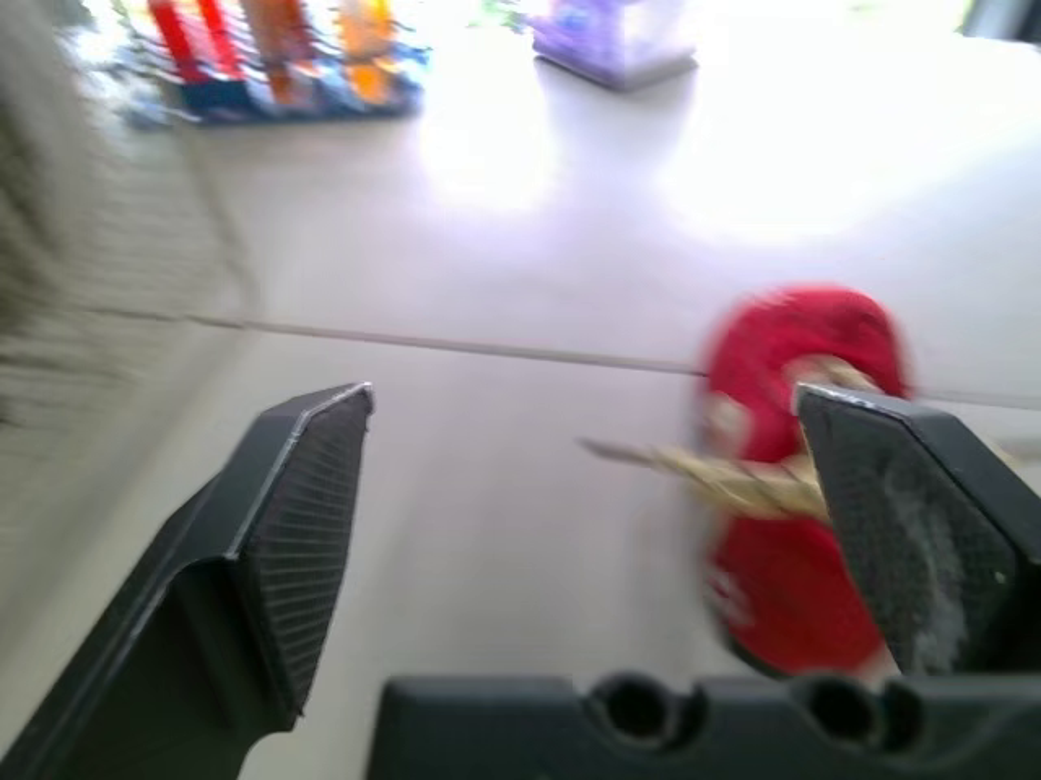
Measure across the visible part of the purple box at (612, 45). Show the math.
True size ≈ 13.4 cm
Endpoints: (532, 45), (695, 45)
Size in pixels = 695 − 532 = 163 px
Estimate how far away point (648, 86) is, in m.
0.496
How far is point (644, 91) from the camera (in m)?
0.489
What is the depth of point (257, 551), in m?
0.063
